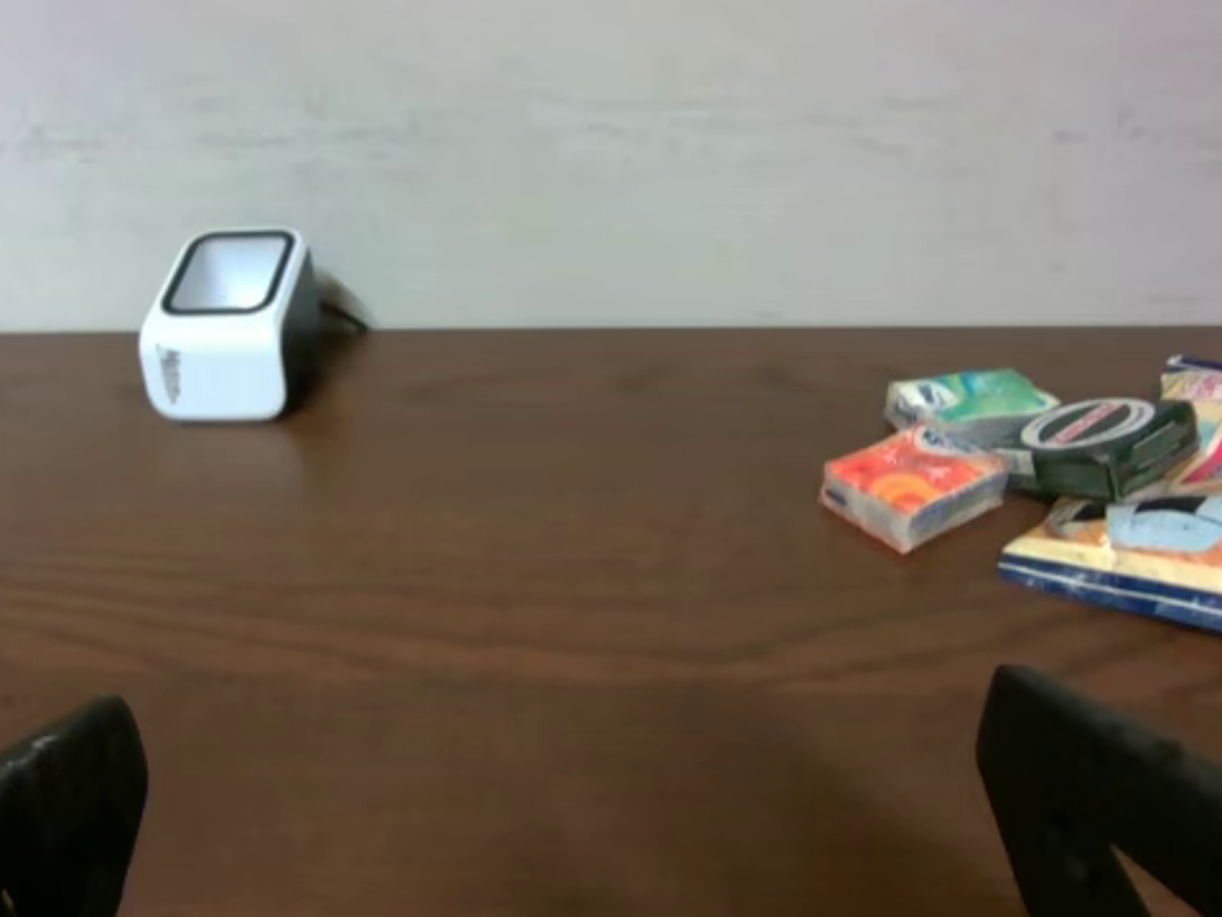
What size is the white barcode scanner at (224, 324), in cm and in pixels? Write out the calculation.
Actual span ~ 10.7 cm
Edge pixels: (143, 324), (319, 324)
Apparent span = 319 - 143 = 176 px
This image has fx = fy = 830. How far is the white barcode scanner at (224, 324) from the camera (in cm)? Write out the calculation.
Distance from the camera = focal length * actual span / apparent span = 830 * 10.7 / 176 = 50.5 cm
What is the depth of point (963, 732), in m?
0.29
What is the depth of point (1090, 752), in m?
0.08
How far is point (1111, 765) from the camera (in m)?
0.07
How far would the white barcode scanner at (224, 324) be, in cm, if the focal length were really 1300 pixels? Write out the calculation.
Distance from the camera = focal length * actual span / apparent span = 1300 * 10.7 / 176 = 79.0 cm
